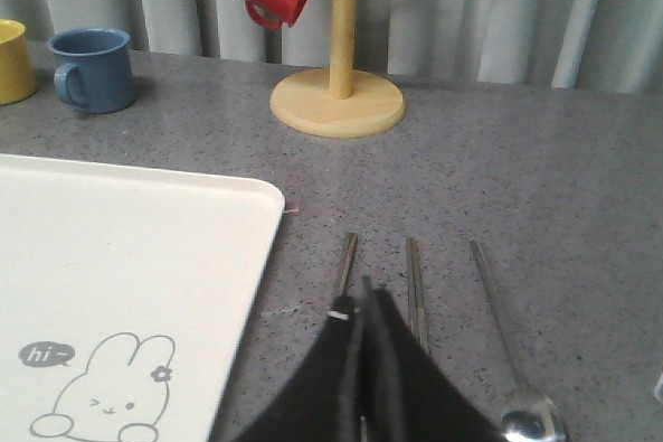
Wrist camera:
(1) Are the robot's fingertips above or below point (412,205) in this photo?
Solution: below
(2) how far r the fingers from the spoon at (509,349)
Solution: 26.3cm
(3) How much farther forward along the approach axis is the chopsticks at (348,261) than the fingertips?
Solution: 26.1cm
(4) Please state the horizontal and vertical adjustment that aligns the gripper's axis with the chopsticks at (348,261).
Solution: 0.9cm to the left, 12.3cm down
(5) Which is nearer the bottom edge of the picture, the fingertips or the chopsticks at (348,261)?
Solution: the fingertips
